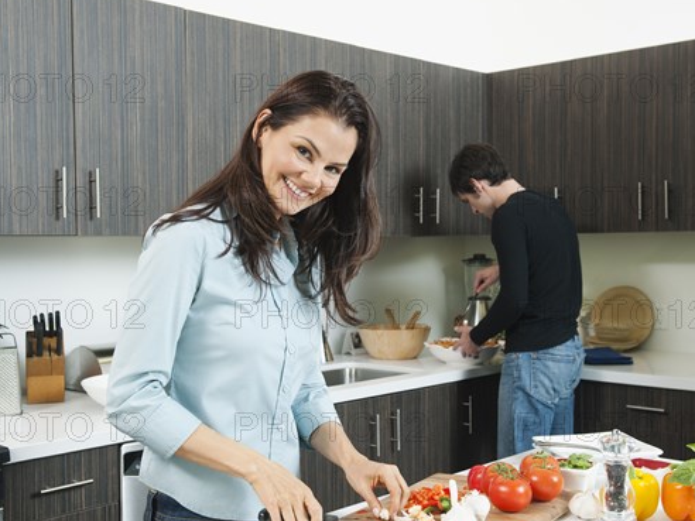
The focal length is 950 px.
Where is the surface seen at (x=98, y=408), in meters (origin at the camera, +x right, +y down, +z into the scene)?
(-0.73, 0.43, 2.78)

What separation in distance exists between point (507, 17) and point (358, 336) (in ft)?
5.87

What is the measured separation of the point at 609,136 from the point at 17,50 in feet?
7.44

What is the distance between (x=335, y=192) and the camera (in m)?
1.82

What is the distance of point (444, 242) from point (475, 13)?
1.15m

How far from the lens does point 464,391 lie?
3.64 m

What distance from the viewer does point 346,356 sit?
401 cm

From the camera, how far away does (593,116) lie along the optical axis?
12.6 ft

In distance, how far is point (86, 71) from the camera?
2801 mm

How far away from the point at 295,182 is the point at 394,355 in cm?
234

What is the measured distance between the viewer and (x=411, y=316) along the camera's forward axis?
13.8 ft

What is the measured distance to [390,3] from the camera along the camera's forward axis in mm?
4323

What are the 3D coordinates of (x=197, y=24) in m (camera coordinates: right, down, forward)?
(-0.48, -0.76, 3.08)

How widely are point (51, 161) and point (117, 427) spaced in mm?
1368

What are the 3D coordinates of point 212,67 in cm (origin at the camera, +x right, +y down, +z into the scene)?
(-44, -63, 312)

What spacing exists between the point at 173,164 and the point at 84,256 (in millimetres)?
489

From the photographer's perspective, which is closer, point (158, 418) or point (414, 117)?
point (158, 418)

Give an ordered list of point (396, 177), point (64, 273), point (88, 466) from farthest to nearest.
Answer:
1. point (396, 177)
2. point (64, 273)
3. point (88, 466)

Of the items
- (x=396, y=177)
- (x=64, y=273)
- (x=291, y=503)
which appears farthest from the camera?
(x=396, y=177)

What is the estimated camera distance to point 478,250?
4.66 metres

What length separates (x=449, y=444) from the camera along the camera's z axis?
3.60 m

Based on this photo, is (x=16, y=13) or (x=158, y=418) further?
(x=16, y=13)

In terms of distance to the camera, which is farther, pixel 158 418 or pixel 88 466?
pixel 88 466
